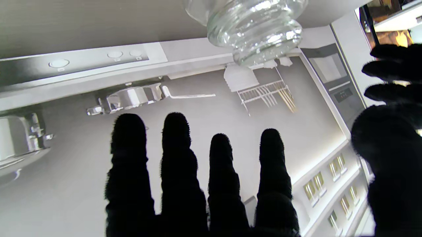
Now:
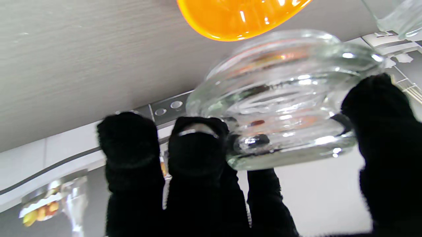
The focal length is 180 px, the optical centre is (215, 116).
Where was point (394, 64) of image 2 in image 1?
[276, 65]
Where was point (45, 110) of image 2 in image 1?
out of view
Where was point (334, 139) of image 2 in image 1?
moved
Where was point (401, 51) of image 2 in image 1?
[285, 55]
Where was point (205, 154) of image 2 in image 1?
moved
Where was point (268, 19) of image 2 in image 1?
out of view
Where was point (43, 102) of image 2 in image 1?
out of view
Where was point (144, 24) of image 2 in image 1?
out of view
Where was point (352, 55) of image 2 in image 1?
moved
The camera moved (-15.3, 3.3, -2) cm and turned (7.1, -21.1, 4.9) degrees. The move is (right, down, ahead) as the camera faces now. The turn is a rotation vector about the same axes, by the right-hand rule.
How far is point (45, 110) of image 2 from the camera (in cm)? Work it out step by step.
Match in image 1: out of view, so can't triangulate
Depth ≈ 31.2 cm
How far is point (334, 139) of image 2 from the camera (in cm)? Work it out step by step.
Match in image 1: it moved, so can't triangulate
Depth ≈ 8.9 cm
